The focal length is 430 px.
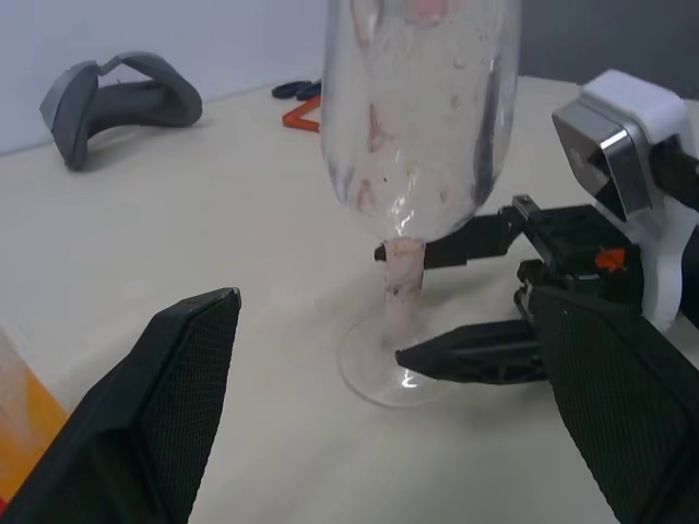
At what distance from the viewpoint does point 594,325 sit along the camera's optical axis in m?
0.077

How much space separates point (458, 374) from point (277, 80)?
0.711m

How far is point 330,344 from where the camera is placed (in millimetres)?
244

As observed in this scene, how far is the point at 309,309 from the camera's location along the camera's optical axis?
0.267 metres

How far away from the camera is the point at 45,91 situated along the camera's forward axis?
0.521 m

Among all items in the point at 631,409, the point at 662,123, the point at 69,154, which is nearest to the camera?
the point at 631,409

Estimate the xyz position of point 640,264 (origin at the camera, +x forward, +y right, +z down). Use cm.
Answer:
(16.7, 11.2, 0.0)

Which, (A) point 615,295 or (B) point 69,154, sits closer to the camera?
(A) point 615,295

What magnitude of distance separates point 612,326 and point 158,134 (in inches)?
22.55

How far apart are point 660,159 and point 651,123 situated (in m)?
0.011

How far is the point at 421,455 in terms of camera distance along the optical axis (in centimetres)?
18.8

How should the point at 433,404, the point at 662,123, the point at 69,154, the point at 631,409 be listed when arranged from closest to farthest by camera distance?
the point at 631,409, the point at 662,123, the point at 433,404, the point at 69,154

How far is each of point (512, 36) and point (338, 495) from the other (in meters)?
0.177

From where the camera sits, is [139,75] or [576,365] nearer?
[576,365]

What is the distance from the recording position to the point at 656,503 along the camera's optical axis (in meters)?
0.062

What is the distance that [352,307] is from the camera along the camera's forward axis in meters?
0.267

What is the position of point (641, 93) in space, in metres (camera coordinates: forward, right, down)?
(0.139, 0.094, -0.056)

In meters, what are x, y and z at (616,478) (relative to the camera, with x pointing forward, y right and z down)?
(0.071, 0.044, 0.035)

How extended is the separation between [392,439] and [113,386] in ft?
0.511

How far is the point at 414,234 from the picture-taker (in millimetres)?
160

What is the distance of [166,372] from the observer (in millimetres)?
65

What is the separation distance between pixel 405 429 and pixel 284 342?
85 mm

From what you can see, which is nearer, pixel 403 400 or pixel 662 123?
pixel 662 123
